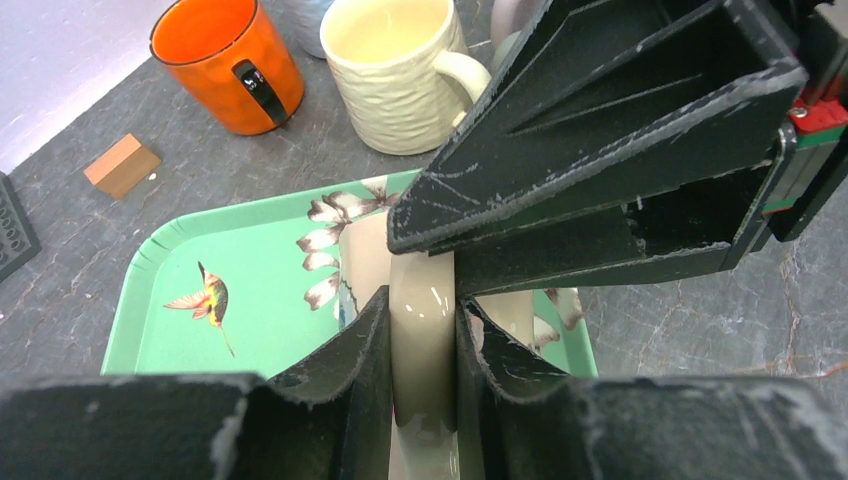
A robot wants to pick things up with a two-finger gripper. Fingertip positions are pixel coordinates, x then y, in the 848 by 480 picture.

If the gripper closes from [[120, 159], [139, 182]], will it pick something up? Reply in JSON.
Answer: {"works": true}

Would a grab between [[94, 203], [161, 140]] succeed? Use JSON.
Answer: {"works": true}

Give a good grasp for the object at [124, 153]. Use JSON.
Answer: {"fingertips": [[96, 199], [161, 144]]}

